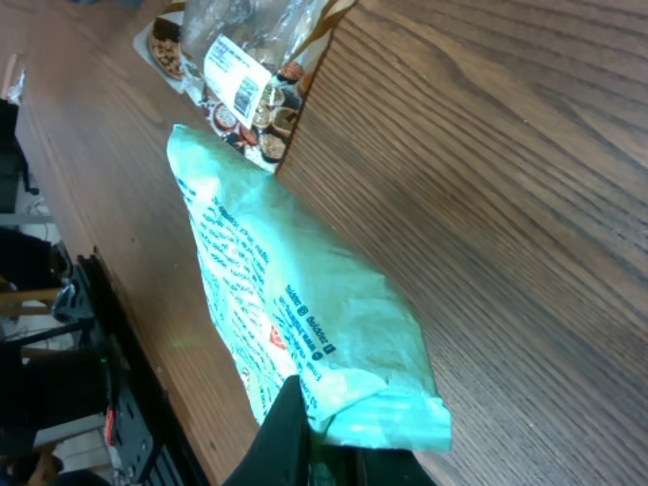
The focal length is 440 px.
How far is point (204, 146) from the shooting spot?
0.144m

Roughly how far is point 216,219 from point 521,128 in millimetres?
136

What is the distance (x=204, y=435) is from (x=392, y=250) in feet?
0.795

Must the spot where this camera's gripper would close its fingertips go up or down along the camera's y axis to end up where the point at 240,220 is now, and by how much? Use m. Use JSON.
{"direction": "up", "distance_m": 0.040}

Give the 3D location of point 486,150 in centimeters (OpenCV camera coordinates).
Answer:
(7.4, -4.2, 19.6)

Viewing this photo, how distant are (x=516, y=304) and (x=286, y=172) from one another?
166 millimetres

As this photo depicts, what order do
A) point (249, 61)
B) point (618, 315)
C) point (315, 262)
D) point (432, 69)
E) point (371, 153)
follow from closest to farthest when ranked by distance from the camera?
point (315, 262)
point (618, 315)
point (432, 69)
point (371, 153)
point (249, 61)

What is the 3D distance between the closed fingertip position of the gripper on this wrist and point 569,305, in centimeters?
12.3

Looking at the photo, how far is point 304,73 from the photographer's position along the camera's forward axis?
0.263 m

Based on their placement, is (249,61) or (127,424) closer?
(249,61)

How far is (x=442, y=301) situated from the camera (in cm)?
21.2

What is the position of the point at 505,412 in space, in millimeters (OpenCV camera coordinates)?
(81, 76, 191)

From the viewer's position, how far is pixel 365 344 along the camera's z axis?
8.5cm

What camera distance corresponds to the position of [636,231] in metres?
0.156

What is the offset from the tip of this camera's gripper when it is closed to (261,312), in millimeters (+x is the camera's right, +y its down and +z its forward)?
(-20, -17, 15)

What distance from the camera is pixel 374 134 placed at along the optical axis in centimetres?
23.9

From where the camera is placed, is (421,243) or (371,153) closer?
(421,243)

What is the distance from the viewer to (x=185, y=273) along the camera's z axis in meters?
0.382

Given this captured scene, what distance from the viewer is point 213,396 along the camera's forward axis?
353 mm

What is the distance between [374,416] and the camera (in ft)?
0.240

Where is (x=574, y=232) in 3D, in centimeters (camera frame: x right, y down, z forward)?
(10.1, -0.4, 17.1)

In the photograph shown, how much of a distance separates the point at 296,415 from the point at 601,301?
14.3 centimetres

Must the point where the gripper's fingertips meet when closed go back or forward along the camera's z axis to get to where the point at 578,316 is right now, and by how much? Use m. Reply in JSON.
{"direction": "forward", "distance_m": 0.075}

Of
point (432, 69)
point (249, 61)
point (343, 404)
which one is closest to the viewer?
point (343, 404)

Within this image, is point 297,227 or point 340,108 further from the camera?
point 340,108

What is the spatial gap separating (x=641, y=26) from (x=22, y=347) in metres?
0.469

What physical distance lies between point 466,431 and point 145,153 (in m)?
0.378
